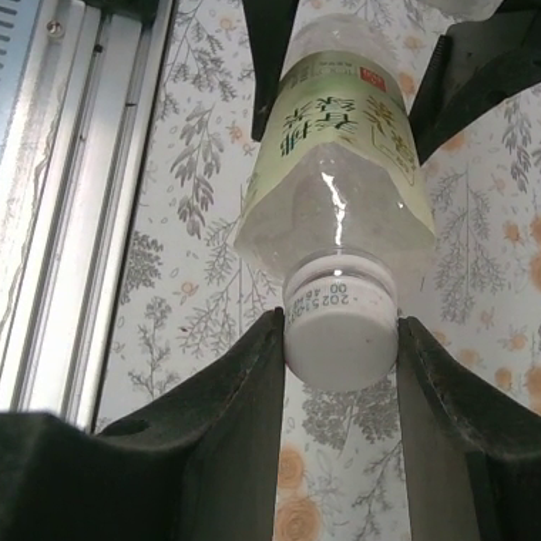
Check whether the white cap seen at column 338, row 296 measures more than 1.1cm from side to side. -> yep
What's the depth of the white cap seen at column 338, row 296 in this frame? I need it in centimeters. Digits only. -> 14.0
